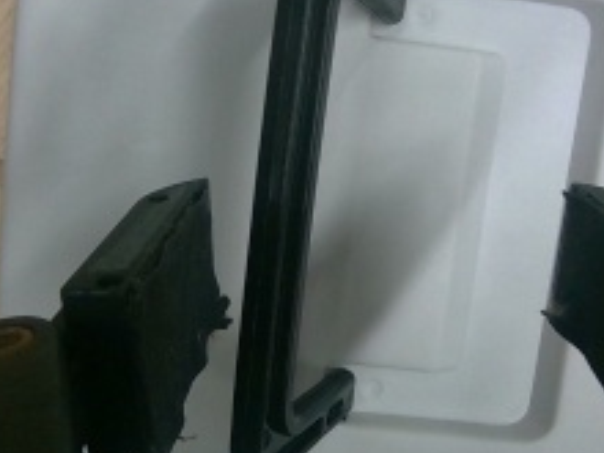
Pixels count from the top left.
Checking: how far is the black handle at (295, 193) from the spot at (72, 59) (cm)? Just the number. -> 9.5
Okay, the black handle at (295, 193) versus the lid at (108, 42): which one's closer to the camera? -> black handle
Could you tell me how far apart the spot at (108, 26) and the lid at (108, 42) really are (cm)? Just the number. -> 0.4
